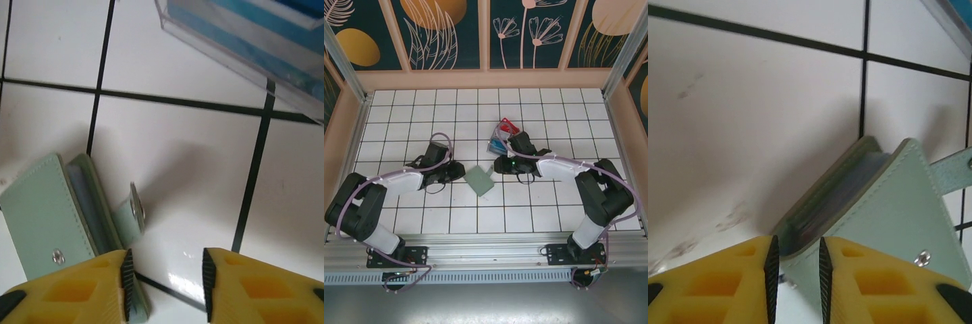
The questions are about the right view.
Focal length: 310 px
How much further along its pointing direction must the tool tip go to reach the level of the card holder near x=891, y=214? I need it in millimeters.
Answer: 31 mm.
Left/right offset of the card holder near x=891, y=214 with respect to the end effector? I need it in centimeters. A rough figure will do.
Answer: Should be 4 cm right.
